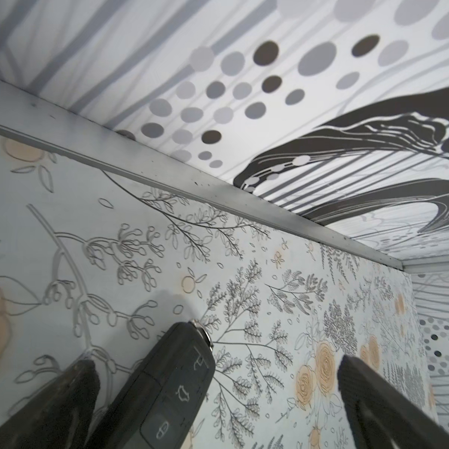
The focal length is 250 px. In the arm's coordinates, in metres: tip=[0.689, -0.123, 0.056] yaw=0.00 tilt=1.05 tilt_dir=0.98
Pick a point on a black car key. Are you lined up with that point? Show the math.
Black car key: at (172, 391)
Going straight down, the gripper lands at: (156, 357)
Error right in the image ~ -0.001 m
Error up in the image ~ -0.011 m
Image right, in the arm's axes = (cos(yaw), sin(yaw)) = (cos(0.00), sin(0.00)) = (1.000, 0.000)
Image up, in the arm's axes = (-sin(yaw), cos(yaw)) = (0.000, 1.000)
Move = error right * image right + error up * image up = -0.001 * (1.000, 0.000) + (-0.011) * (0.000, 1.000) = (-0.001, -0.011) m
New position = tip + move = (0.689, -0.123) + (-0.001, -0.011) = (0.688, -0.134) m
Distance to move = sqrt((-0.001)**2 + (-0.011)**2) = 0.011 m
Lined up (within 0.02 m)? 0.011 < 0.02, so yes
